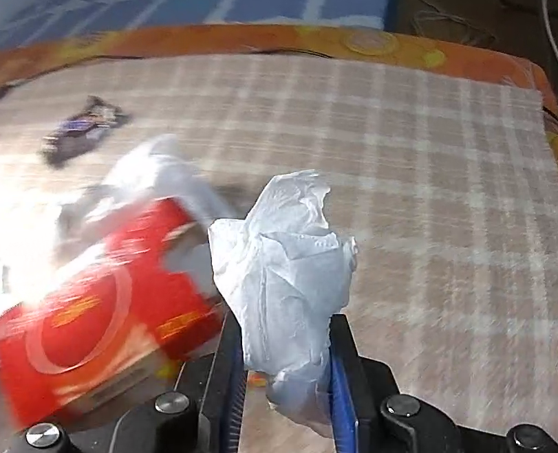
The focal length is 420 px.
Q: How far away does the spot at pixel <120, 428> sit from the point where this was shot in millimeters?
A: Depth: 70 millimeters.
Q: distance the spot at pixel <383, 149> and the spot at pixel <117, 330>
In millimeters, please.
A: Around 230 millimeters.
Q: From this vantage point, how far off is the spot at pixel <406, 289> in millimeters?
A: I'd say 245 millimeters.
